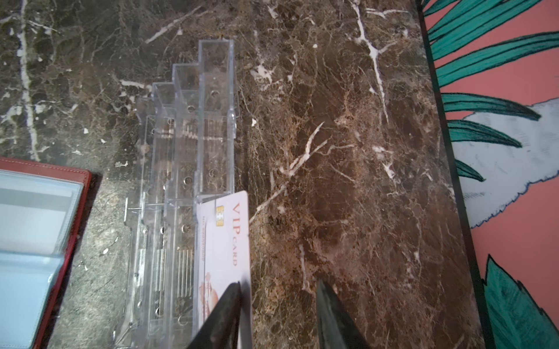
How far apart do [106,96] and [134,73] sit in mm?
39

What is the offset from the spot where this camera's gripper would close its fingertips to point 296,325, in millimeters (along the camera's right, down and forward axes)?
(19, 84, 99)

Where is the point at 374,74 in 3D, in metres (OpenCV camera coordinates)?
(0.133, -0.135, 0.267)

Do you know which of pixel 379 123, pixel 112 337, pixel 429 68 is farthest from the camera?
pixel 429 68

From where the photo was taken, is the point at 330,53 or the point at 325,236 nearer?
the point at 325,236

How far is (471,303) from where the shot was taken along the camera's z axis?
222 mm

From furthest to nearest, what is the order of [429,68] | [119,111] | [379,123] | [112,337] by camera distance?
1. [429,68]
2. [379,123]
3. [119,111]
4. [112,337]

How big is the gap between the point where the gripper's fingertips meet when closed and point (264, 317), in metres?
0.123

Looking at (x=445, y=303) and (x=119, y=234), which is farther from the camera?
(x=445, y=303)

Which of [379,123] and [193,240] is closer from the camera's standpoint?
[193,240]

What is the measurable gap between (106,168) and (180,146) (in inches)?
2.95

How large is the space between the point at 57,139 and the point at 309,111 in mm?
272

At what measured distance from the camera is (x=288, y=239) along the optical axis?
210mm

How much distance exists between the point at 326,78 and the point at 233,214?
0.224 metres

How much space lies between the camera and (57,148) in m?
0.198

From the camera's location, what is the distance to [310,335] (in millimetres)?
194

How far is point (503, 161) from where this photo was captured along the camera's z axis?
23.3 centimetres

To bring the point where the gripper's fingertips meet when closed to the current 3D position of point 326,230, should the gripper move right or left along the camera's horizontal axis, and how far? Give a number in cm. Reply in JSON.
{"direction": "right", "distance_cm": 5.4}

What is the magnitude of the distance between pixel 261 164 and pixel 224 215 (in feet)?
0.378

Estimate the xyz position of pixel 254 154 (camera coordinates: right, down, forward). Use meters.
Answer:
(-0.025, -0.026, 0.223)

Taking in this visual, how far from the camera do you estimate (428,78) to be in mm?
277

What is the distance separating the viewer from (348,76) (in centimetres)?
26.1

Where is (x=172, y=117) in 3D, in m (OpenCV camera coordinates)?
(-0.117, -0.065, 0.220)

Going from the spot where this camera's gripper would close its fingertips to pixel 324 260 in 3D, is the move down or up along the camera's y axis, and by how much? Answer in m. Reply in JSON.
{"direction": "down", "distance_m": 0.031}

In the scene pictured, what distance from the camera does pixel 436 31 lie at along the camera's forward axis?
0.310 meters

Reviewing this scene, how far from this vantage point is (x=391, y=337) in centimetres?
20.3

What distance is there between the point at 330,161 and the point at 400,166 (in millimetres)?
90
